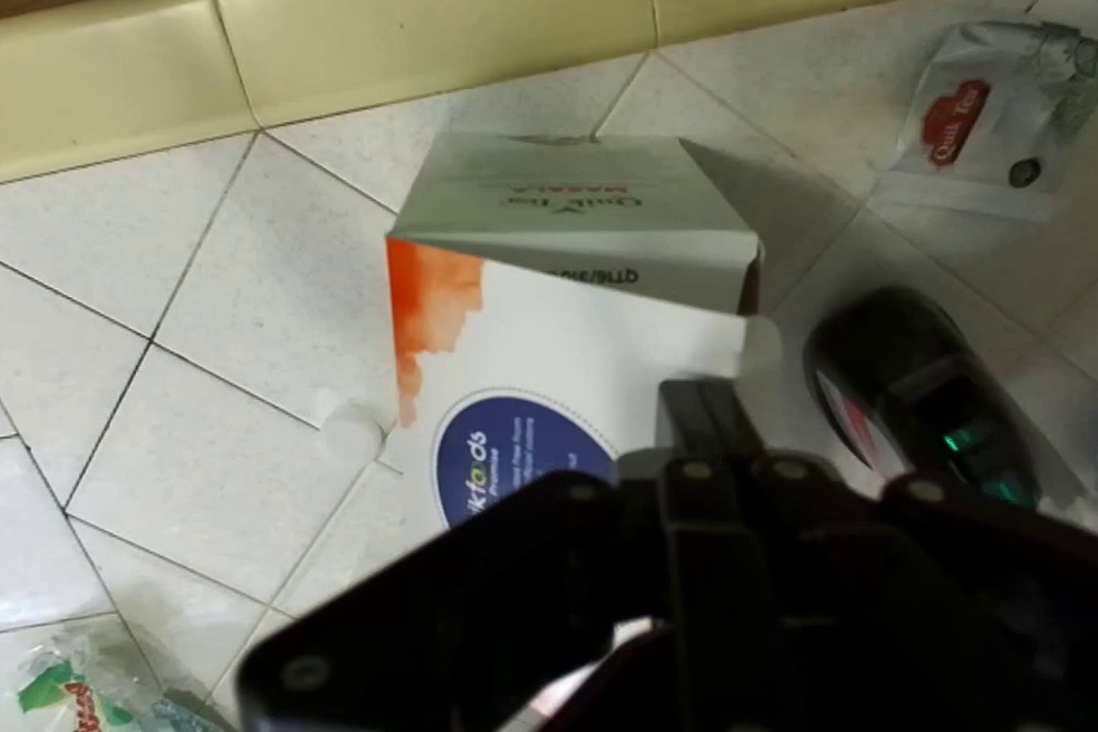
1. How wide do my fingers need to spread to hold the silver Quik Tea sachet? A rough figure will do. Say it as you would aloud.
Sixty-four millimetres
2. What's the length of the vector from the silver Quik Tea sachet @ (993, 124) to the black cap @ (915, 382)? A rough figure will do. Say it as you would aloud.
One hundred eleven millimetres
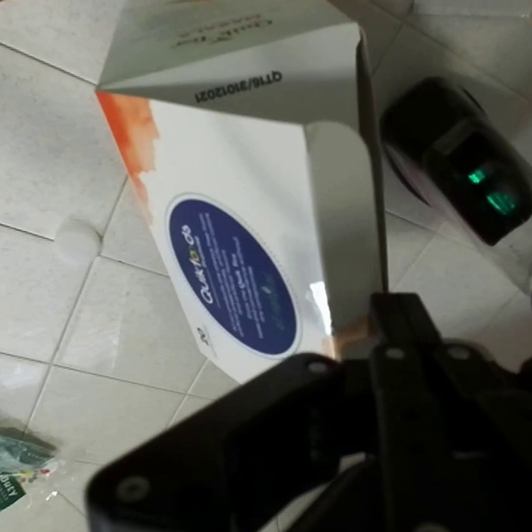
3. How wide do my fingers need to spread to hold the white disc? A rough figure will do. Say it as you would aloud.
Twenty-nine millimetres
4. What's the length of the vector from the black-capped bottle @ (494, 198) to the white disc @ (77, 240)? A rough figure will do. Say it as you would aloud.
Two hundred fifty-eight millimetres
